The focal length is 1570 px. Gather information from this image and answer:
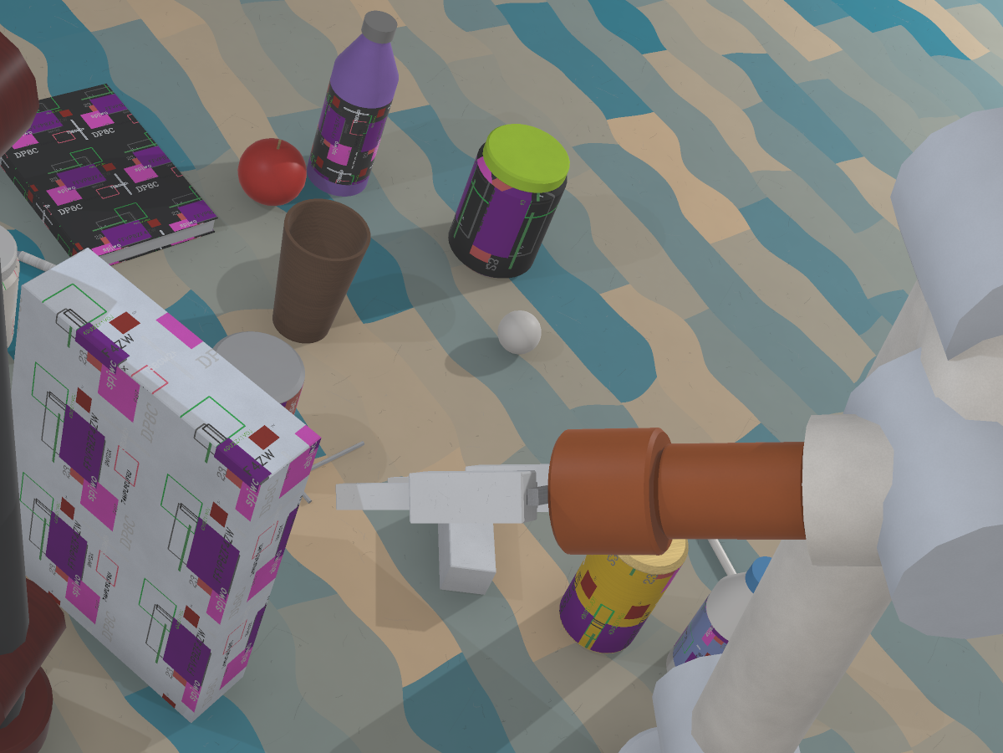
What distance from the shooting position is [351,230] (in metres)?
1.338

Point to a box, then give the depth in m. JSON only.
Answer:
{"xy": [150, 480], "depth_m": 0.976}

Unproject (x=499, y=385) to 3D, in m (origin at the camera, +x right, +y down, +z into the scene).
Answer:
(-0.002, 0.008, 1.407)

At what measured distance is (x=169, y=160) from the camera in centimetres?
144.7

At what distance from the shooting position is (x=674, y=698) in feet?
3.563

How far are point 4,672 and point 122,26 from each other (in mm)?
822

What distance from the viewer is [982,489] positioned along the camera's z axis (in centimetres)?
67.2

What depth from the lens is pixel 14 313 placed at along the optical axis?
4.103 feet

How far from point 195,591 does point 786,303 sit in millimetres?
791

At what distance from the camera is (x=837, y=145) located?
180.9 centimetres

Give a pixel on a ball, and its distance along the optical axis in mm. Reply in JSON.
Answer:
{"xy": [519, 332], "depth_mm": 1410}

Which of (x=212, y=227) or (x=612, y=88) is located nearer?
(x=212, y=227)

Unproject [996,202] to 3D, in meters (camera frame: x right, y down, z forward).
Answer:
(0.219, -0.077, 0.696)

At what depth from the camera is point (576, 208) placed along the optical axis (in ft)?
5.248

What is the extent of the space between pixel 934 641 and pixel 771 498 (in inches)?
27.21

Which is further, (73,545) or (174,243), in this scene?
(174,243)

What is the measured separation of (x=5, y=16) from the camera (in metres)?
1.540

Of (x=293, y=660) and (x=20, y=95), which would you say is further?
(x=293, y=660)

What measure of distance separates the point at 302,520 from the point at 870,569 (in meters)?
0.529
